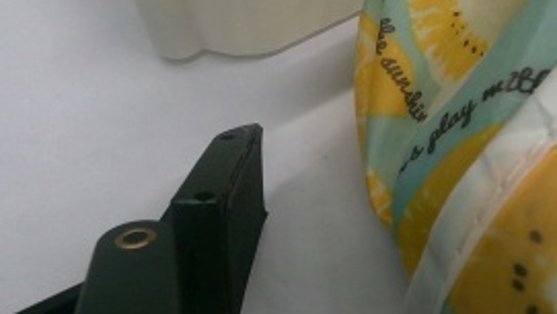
Checking point (17, 7) against point (50, 214), the one with less depth is point (50, 214).
The estimated depth of point (393, 276) from the camera is 0.100 metres.
The distance from the camera to point (488, 288) comes out to 0.059 metres.
The depth of point (210, 263) is 0.071 metres.
The camera sees point (21, 288) at a depth of 0.105 metres.
